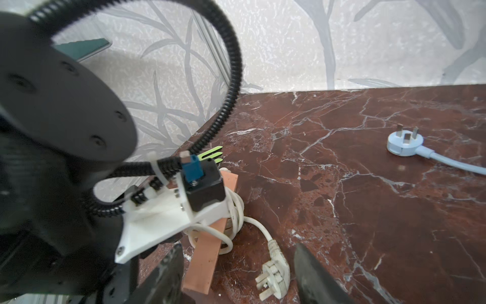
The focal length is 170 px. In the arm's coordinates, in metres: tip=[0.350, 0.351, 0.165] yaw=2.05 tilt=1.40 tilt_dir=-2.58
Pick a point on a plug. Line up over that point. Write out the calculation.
Plug: pixel (273, 273)
Where the gripper would land: below the picture
Gap right in the picture ≈ -0.017 m
Gap up in the picture ≈ 0.031 m
Picture right, in the arm's axes = (cos(yaw), sin(yaw)) = (cos(2.05), sin(2.05)) = (-0.461, 0.887)
Picture up, in the arm's axes = (-sin(yaw), cos(yaw)) = (-0.887, -0.461)
Move = gap right * picture right + gap up * picture up = -0.017 * (-0.461, 0.887) + 0.031 * (-0.887, -0.461) = (-0.020, -0.029) m
Goal = tip + move = (0.350, 0.351) + (-0.020, -0.029) = (0.330, 0.322) m
Distance to move = sqrt((-0.020)^2 + (-0.029)^2) = 0.035 m
Lined up to begin with (within 0.02 m)? 0.035 >= 0.02, so no
